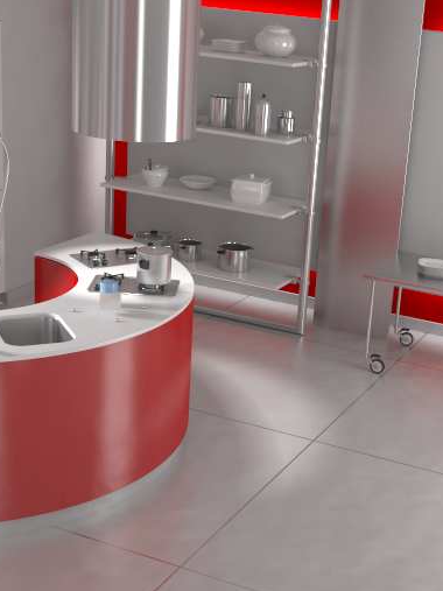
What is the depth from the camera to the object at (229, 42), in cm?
715.9
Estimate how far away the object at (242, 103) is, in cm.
714.8
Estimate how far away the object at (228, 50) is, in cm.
717.4
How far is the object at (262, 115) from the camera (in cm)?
705.4
